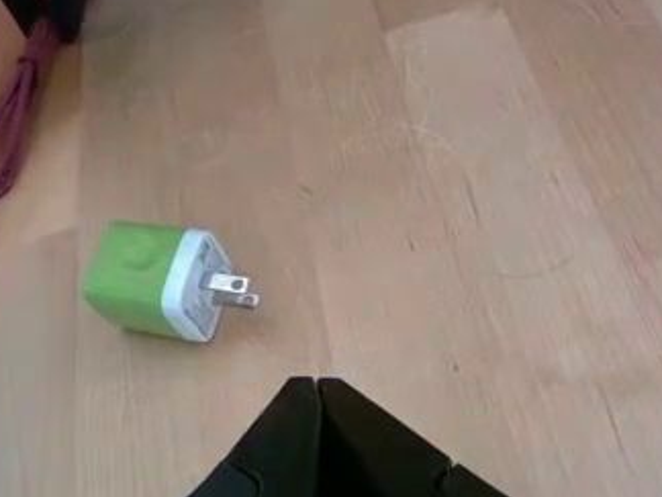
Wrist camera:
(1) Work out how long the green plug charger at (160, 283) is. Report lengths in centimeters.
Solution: 5.9
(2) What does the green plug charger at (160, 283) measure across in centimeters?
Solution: 3.7
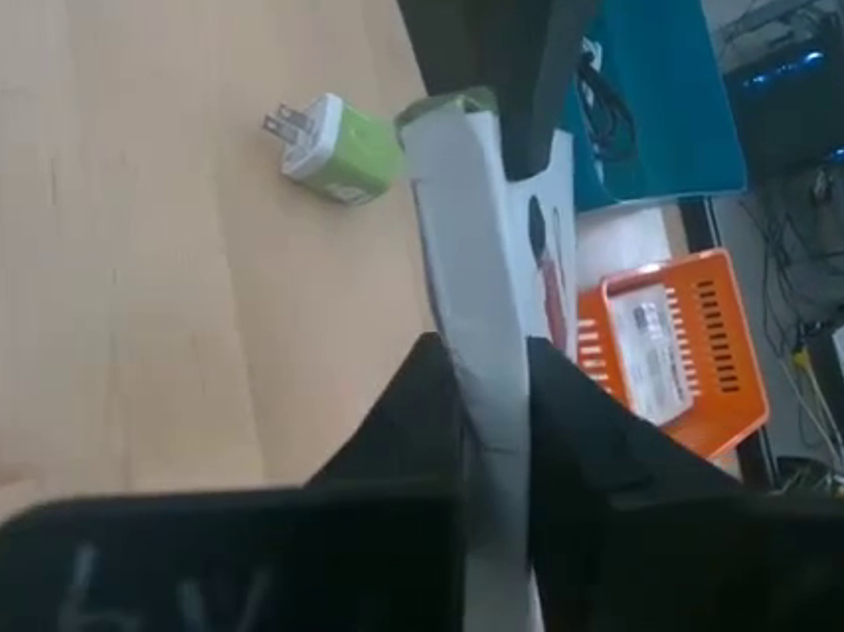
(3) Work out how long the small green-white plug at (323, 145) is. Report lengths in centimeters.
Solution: 5.9
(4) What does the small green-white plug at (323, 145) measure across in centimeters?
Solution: 3.9
